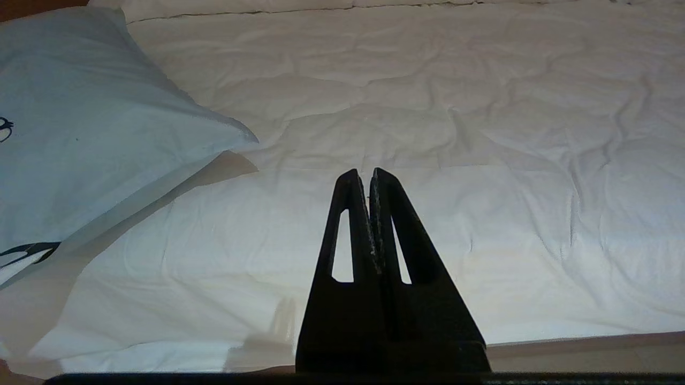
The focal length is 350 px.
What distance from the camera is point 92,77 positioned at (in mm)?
389

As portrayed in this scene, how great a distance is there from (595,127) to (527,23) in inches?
21.44

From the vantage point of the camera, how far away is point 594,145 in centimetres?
55.4

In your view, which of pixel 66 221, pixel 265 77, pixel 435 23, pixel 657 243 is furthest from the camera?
pixel 435 23

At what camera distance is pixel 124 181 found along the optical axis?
362 millimetres

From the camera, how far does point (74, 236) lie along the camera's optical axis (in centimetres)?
34.7

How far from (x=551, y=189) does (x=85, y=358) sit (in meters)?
0.72

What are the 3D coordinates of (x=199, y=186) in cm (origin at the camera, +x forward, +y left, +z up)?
(47.1, 20.0, 1.1)

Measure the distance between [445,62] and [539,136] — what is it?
0.31 meters

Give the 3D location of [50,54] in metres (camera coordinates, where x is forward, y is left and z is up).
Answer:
(0.407, 0.352, 0.167)

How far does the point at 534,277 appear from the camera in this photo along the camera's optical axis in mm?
459

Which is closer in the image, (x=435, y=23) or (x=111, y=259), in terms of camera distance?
(x=111, y=259)

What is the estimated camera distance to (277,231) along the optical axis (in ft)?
1.42

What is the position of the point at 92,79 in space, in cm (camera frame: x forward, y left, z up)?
(38.6, 28.6, 13.0)

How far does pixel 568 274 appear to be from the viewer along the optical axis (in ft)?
1.51

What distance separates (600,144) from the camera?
1.825 ft

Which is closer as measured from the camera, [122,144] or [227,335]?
[122,144]

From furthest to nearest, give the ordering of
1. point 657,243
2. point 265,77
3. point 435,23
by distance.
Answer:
point 435,23, point 265,77, point 657,243

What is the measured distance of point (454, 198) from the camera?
463 mm

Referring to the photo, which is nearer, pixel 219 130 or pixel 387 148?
pixel 219 130

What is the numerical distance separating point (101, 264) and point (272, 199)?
0.715ft

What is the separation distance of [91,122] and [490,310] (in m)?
0.54

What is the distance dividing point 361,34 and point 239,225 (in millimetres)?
678
